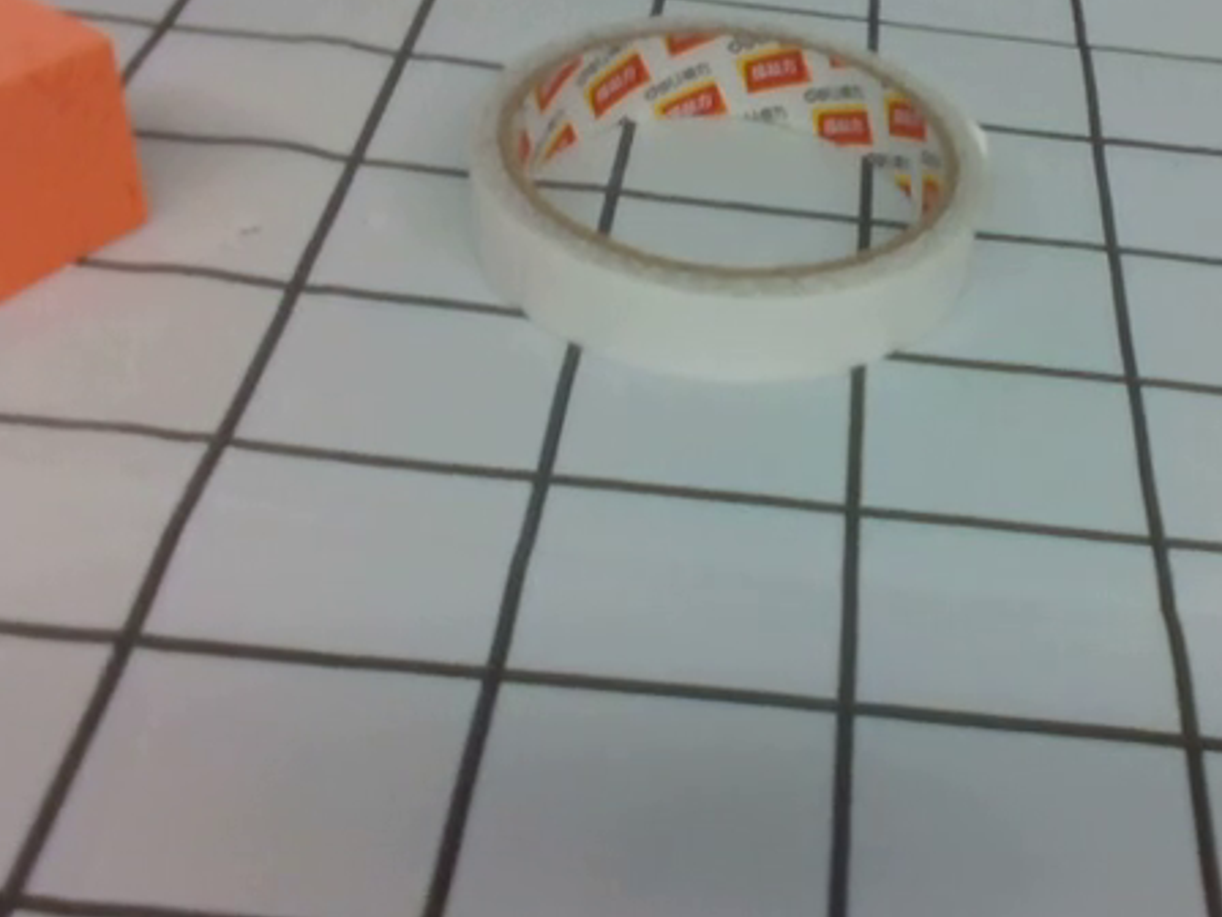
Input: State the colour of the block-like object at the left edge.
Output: The block-like object at the left edge is orange.
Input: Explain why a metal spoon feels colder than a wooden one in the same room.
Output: Metal conducts heat away from your hand faster than wood does, so it feels colder.
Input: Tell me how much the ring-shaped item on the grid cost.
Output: Can't tell from the photo
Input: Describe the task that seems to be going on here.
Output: Possibly approaching or picking up a tape roll
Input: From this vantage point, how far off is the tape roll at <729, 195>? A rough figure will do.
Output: The tape roll at <729, 195> sits 317mm from the camera.
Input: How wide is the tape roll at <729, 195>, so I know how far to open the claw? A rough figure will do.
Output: Width-wise, the tape roll at <729, 195> comes in at 90mm.
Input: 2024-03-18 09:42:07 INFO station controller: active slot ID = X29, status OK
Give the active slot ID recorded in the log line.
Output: X29
